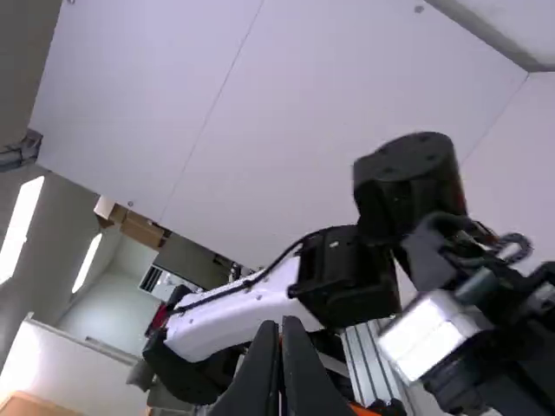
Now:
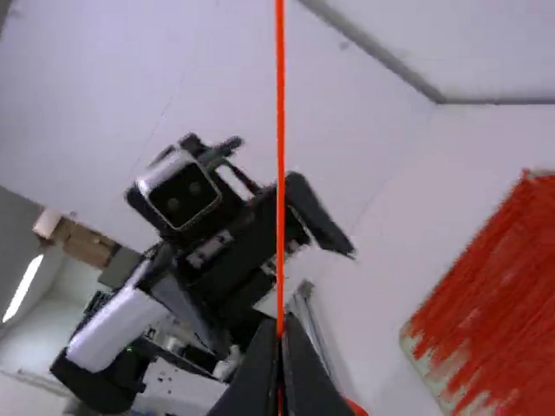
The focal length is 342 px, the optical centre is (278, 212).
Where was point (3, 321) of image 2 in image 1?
[73, 292]
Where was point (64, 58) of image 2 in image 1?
[117, 43]
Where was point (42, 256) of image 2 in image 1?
[101, 234]
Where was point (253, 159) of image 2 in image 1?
[313, 143]
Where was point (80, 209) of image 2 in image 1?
[137, 198]
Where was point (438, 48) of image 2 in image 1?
[551, 2]
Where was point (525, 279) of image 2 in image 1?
out of view
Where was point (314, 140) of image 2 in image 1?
[381, 121]
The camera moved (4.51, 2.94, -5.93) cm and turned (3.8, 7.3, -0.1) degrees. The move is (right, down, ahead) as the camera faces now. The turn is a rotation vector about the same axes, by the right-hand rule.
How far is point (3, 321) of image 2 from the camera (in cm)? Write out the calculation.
In image 1: (73, 292)
Lens distortion: small
Without the rotation = (73, 292) rotated by (-3.8, -7.3, 0.1) degrees = (3, 325)
Disparity in y = 325 - 321 = 4 px, too small to triangulate
Depth ~ 414.0 cm
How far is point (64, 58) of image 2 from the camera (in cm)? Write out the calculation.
In image 1: (117, 43)
Lens distortion: small
Without the rotation = (117, 43) rotated by (-3.8, -7.3, 0.1) degrees = (67, 59)
Disparity in x = 67 - 64 = 3 px, too small to triangulate
Depth ~ 79.8 cm
